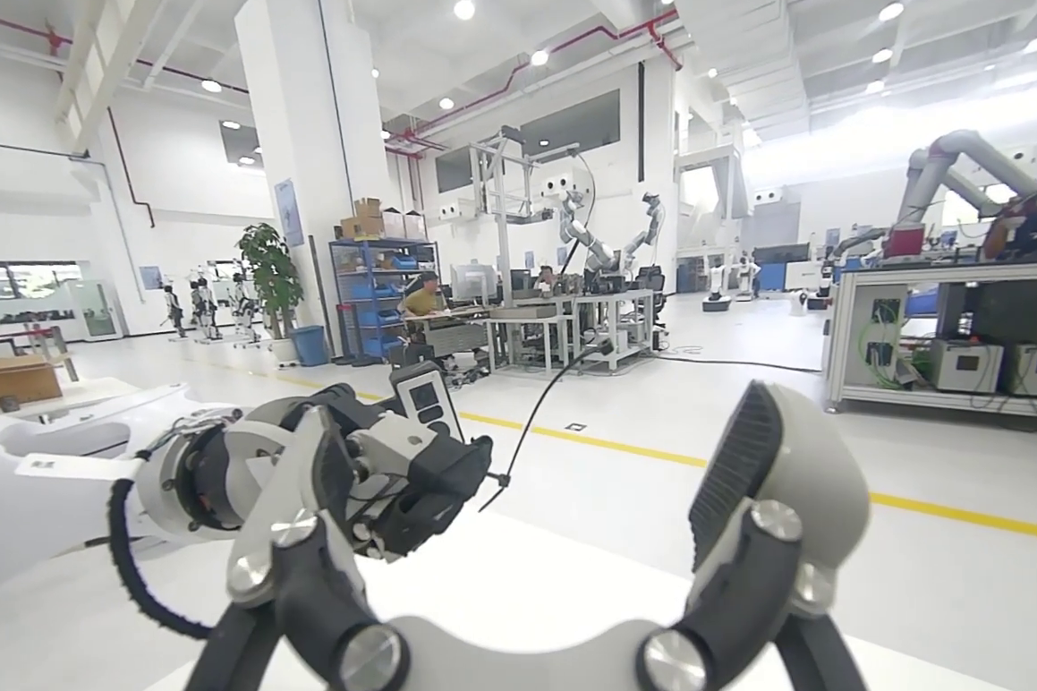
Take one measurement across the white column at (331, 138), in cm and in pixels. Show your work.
Real size ≈ 124.0 cm
Edge pixels: (262, 153), (380, 129)
Size in the image = √((380 - 262)² + (153 - 129)²) = 120 px
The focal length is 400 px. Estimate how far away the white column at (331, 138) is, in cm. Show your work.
Depth = focal length · real size / size in the image = 400 · 124.0 / 120 = 413.3 cm
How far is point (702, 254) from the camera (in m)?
6.22
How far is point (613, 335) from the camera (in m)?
3.93
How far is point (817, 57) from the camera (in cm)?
523.9
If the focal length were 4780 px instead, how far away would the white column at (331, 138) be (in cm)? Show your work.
Depth = focal length · real size / size in the image = 4780 · 124.0 / 120 = 4939.3 cm
